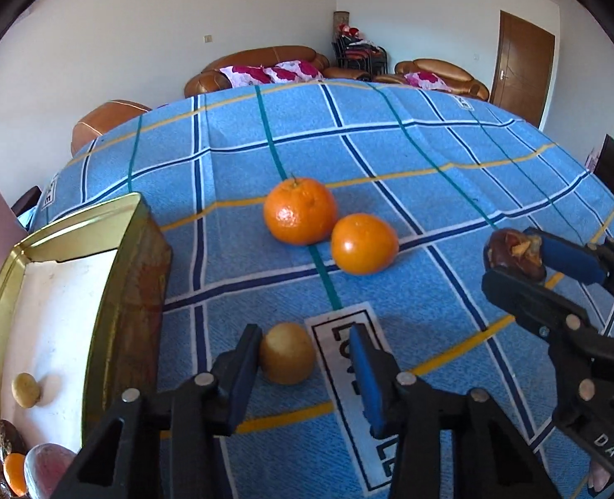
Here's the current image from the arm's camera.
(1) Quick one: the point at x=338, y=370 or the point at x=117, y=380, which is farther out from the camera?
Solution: The more distant is the point at x=338, y=370.
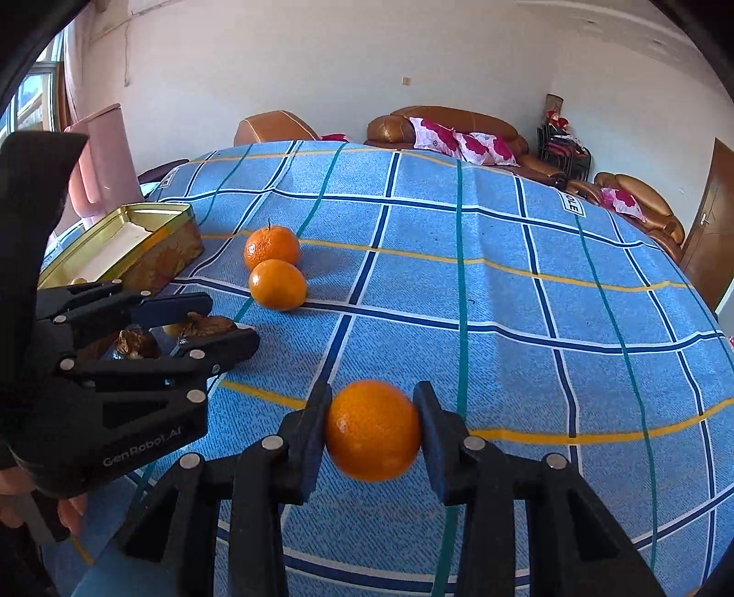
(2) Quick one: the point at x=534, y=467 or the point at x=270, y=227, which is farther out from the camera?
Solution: The more distant is the point at x=270, y=227.
